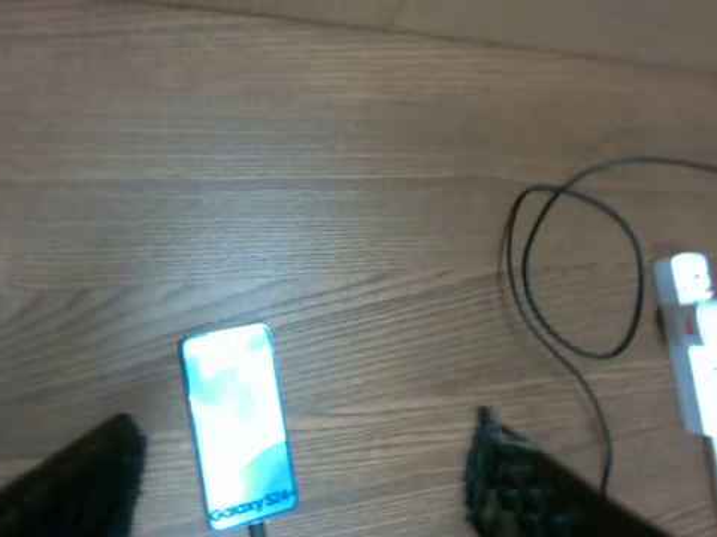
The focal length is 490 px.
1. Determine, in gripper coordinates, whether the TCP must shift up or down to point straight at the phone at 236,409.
Down
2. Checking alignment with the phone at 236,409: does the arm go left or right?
Left
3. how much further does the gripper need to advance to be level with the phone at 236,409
~0.24 meters
